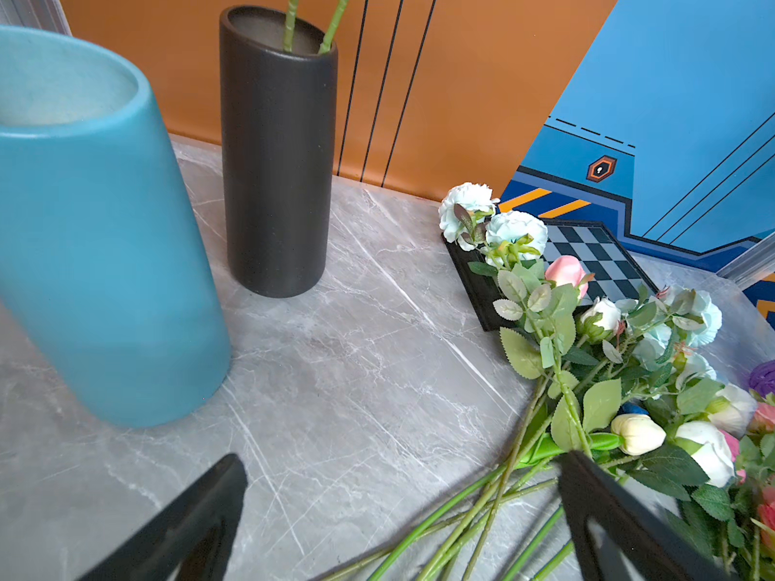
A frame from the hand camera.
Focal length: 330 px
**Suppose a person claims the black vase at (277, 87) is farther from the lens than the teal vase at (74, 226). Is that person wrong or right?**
right

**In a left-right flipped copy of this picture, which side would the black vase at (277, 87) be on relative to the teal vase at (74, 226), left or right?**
left

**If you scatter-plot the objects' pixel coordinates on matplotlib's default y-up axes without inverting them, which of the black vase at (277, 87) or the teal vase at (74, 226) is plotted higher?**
the teal vase

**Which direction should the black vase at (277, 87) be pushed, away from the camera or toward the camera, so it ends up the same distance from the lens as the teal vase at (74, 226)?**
toward the camera

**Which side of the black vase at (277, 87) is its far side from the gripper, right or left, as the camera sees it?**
left

